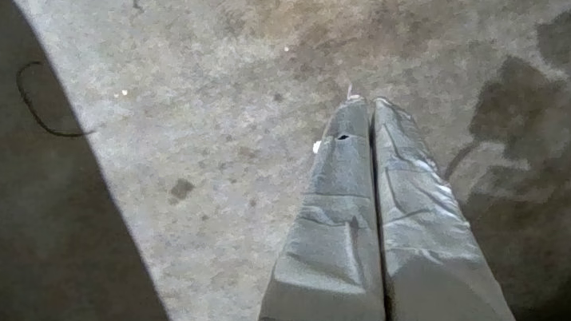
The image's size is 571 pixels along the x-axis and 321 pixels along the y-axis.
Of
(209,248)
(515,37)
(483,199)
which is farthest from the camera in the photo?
(209,248)

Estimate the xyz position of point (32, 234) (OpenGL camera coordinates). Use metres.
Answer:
(-0.267, -0.078, -0.567)

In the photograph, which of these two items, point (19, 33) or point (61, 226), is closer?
point (19, 33)

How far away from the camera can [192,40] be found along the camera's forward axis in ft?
1.686

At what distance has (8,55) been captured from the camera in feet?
1.748

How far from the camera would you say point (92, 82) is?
1.741 feet

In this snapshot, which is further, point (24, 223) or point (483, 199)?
point (24, 223)

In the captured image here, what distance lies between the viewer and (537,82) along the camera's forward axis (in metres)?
0.492

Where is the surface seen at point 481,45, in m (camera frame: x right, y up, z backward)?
(0.192, 0.112, -0.490)

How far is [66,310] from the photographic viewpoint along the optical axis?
22.84 inches

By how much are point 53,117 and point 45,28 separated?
3.53 inches

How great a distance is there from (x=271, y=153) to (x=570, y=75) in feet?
1.011

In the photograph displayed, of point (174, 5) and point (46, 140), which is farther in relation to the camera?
point (46, 140)

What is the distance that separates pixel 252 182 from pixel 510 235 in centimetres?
27.3

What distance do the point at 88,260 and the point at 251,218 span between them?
0.182 metres

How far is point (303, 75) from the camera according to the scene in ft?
1.676

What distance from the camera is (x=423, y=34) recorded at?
1.618 ft

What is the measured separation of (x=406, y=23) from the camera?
19.39 inches

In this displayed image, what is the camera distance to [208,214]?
54.6 centimetres

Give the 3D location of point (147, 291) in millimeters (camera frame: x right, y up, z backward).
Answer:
(-147, -140, -568)

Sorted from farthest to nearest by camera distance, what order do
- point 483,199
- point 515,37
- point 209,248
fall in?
point 209,248 > point 483,199 > point 515,37

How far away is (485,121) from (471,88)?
3.7 cm

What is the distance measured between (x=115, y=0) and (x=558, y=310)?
21.98 inches
